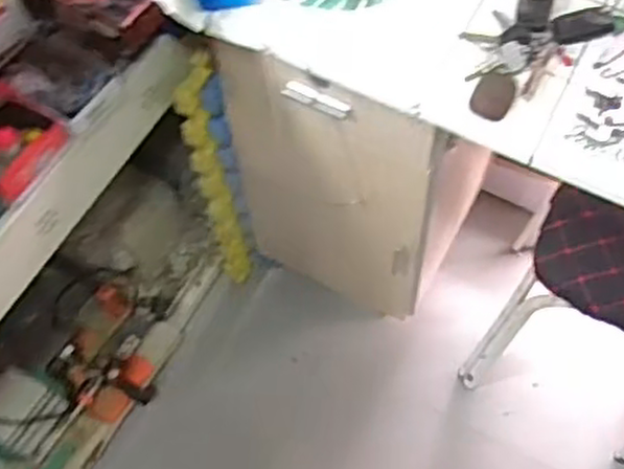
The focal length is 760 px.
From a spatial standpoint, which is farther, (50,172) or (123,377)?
(123,377)

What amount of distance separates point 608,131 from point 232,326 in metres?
0.861

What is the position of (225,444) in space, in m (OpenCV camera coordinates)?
(-0.141, 0.348, 1.300)

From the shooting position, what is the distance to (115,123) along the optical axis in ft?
2.993

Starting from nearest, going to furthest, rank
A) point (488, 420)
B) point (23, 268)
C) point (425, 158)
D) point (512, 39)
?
point (512, 39)
point (425, 158)
point (23, 268)
point (488, 420)

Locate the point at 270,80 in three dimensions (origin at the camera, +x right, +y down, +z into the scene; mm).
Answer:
(-44, -166, 819)

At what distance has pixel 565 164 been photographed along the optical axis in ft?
2.232

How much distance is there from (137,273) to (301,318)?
29.3cm

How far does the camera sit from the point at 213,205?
1.171 metres

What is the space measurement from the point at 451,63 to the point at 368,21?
0.323ft

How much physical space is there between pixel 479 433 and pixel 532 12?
75.2 centimetres

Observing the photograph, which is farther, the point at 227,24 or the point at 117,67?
the point at 117,67

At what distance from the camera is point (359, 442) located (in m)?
1.275

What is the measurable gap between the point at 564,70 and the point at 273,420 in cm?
81.6

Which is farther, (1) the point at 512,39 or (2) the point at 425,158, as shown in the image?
(2) the point at 425,158

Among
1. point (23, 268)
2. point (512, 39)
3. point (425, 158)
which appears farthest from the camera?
point (23, 268)

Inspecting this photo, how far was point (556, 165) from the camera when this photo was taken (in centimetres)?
68.0

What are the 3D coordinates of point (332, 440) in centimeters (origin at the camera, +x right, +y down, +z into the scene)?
(3.7, 34.3, 128.6)

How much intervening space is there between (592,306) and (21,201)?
65.7cm

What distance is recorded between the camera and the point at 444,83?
0.734m

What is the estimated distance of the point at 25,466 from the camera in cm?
118.5

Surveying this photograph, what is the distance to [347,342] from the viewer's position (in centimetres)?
133.3

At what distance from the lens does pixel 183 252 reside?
137.1 cm
